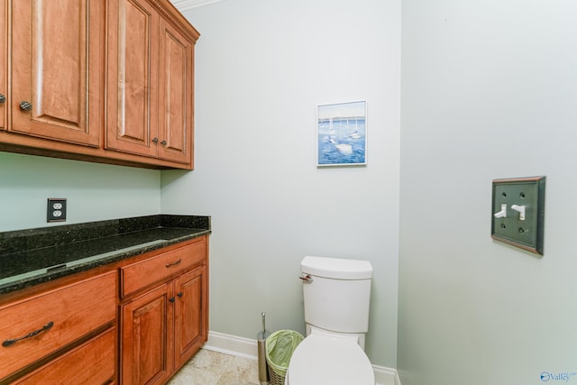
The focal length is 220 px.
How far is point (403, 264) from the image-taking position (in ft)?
4.11

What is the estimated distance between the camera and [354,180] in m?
1.38

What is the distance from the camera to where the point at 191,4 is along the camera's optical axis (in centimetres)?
167

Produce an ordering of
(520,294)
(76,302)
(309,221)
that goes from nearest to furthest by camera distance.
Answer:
(520,294) < (76,302) < (309,221)

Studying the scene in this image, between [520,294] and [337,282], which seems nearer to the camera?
[520,294]

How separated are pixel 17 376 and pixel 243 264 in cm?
104

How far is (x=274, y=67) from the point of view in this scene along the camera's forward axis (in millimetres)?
1517

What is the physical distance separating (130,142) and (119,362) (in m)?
1.08

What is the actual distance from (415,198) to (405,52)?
824 mm

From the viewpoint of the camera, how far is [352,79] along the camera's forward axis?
139 centimetres

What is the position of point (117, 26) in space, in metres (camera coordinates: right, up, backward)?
(-0.88, 0.85, -1.14)

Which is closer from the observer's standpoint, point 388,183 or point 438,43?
point 438,43

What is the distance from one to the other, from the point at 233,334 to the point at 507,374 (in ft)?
5.12

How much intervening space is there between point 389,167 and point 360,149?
0.20 meters

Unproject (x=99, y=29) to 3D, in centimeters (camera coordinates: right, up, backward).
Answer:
(-90, 78, -106)

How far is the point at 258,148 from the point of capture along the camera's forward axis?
61.1 inches

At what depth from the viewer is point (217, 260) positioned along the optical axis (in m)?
1.65

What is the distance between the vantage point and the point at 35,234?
108 centimetres

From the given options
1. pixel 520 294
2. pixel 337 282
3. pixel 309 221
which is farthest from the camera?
pixel 309 221

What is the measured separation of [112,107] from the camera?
113cm

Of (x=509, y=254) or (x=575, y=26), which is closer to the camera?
(x=575, y=26)

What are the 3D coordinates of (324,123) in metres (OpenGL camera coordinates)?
(0.23, 0.44, -1.41)

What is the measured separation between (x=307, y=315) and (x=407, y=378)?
586 millimetres
